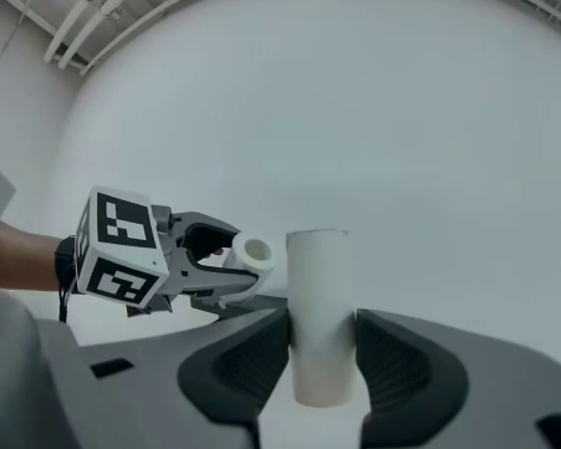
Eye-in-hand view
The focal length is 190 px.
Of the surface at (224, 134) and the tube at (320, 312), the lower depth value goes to the tube at (320, 312).
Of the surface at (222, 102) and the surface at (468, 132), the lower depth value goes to the surface at (468, 132).
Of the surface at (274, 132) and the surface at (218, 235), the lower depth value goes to the surface at (218, 235).
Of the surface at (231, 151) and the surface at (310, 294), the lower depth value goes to the surface at (310, 294).
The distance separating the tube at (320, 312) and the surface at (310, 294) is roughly 1.3 cm.
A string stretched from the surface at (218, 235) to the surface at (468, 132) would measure 52.6 cm.
